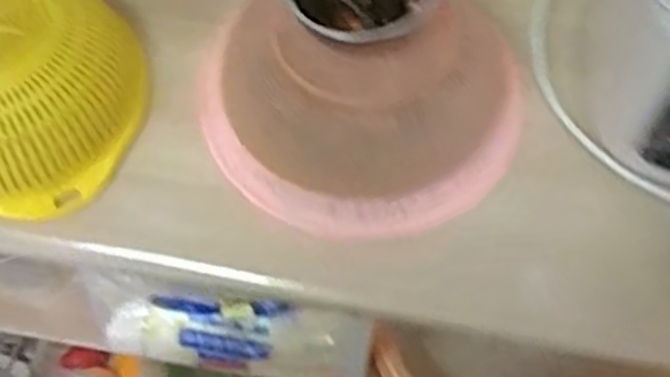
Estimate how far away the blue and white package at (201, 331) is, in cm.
81.8
